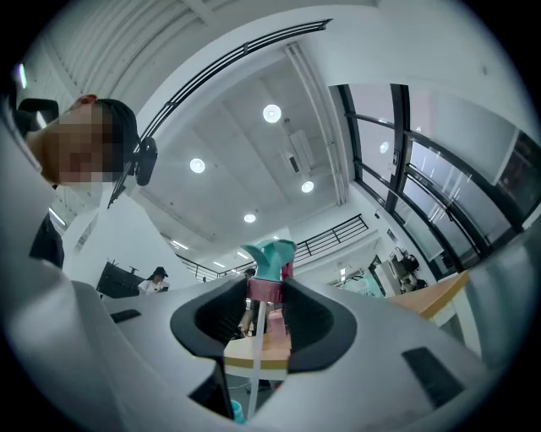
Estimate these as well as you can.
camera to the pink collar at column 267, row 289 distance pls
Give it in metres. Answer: 0.09m.
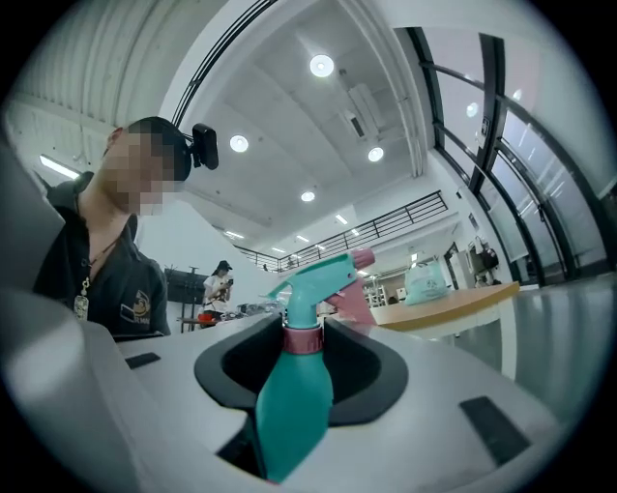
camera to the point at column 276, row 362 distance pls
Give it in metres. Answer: 0.09m.
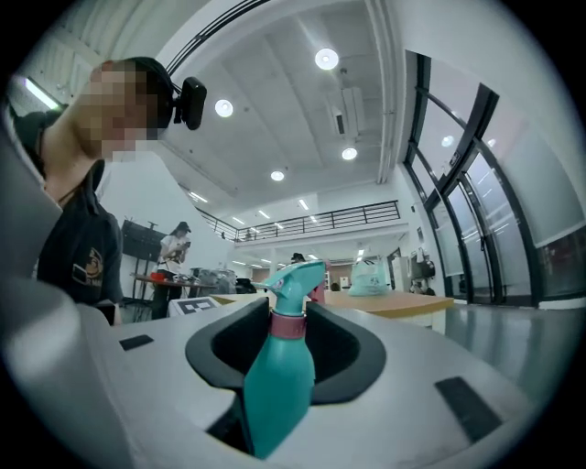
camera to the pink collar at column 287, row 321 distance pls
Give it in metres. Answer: 0.09m.
